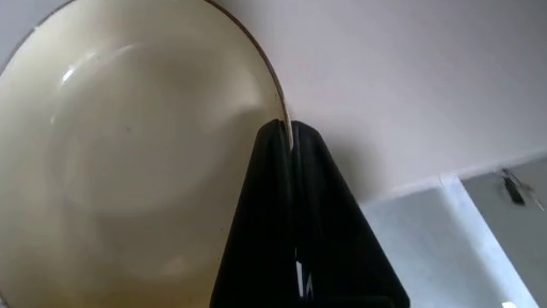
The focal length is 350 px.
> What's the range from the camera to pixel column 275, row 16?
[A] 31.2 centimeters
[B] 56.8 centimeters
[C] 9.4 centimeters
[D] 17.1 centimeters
[D]
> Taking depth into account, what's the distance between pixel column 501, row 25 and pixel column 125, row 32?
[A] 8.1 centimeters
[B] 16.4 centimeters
[B]
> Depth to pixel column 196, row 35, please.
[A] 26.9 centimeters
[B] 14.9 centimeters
[B]
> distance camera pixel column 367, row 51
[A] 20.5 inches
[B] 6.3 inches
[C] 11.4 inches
[B]
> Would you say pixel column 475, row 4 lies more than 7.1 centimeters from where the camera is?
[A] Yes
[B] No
[A]
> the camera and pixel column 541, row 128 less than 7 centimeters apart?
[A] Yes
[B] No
[B]
